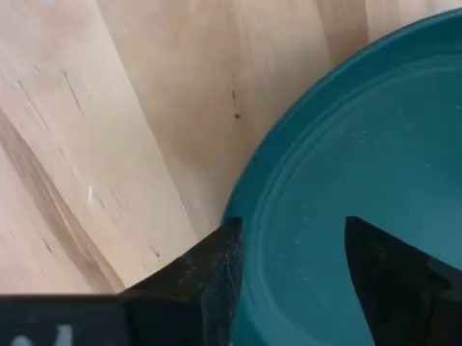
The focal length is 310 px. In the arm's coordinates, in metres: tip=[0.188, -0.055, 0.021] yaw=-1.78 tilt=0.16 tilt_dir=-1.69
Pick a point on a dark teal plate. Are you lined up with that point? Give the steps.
Dark teal plate: pixel (424, 144)
Going straight down, the gripper lands at: (281, 192)
Error right in the image ~ 0.067 m
Error up in the image ~ 0.019 m
Image right, in the arm's axes = (cos(yaw), sin(yaw)) = (cos(-1.78), sin(-1.78)) = (-0.208, -0.978)
Image up, in the arm's axes = (-sin(yaw), cos(yaw)) = (0.978, -0.208)
Move = error right * image right + error up * image up = 0.067 * (-0.208, -0.978) + 0.019 * (0.978, -0.208) = (0.005, -0.069) m
New position = tip + move = (0.188, -0.055) + (0.005, -0.069) = (0.193, -0.124) m
Distance to move = sqrt(0.005**2 + (-0.069)**2) = 0.069 m
Lined up (within 0.02 m)? 0.069 >= 0.02, so no
